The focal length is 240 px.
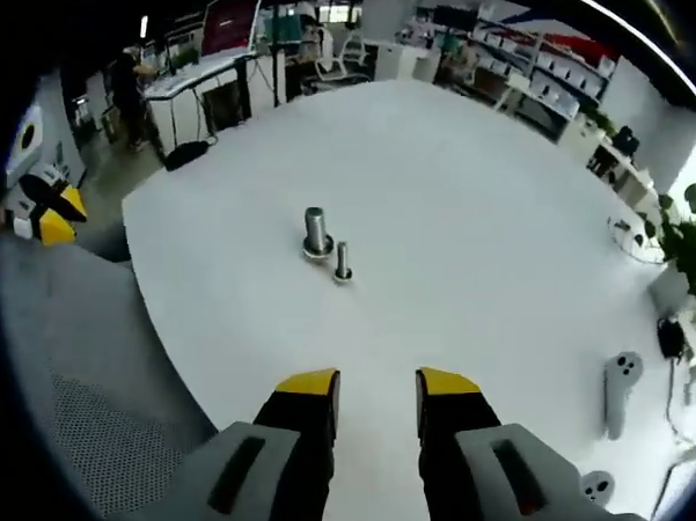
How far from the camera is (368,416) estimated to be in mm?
185

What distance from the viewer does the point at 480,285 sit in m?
0.263

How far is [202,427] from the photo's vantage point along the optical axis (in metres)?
0.166

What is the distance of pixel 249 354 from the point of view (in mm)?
216

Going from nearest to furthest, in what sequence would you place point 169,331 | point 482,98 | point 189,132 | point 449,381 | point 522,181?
point 449,381, point 169,331, point 522,181, point 189,132, point 482,98

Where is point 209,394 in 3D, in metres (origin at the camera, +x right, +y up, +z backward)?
(-0.141, -0.131, -0.188)

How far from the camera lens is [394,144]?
445mm

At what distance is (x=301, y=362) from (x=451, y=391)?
0.164 m

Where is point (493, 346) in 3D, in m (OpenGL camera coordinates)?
(0.156, -0.094, -0.219)

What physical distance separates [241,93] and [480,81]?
5064 mm

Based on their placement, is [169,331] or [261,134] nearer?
[169,331]

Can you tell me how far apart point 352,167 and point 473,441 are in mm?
400

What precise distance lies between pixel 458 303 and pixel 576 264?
274mm

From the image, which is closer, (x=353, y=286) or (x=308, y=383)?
(x=308, y=383)

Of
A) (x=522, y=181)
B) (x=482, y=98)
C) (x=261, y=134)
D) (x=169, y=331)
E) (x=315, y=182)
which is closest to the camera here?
(x=169, y=331)

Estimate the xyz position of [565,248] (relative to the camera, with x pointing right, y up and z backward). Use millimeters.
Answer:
(380, 23, -305)

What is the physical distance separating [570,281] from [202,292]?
519 millimetres

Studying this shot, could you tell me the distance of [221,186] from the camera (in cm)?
36.4

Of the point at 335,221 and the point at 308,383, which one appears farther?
the point at 335,221

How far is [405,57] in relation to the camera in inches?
95.16

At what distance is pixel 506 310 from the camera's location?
0.243 meters

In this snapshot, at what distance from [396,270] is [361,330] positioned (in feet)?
0.271

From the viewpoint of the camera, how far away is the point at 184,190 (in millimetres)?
366
